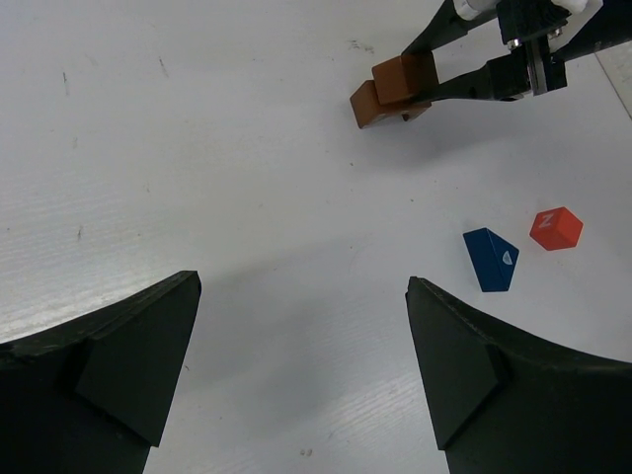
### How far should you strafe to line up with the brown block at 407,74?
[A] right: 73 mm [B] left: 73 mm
[A] right: 73 mm

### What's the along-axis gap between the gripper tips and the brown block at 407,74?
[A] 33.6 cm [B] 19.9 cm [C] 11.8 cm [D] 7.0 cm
[B] 19.9 cm

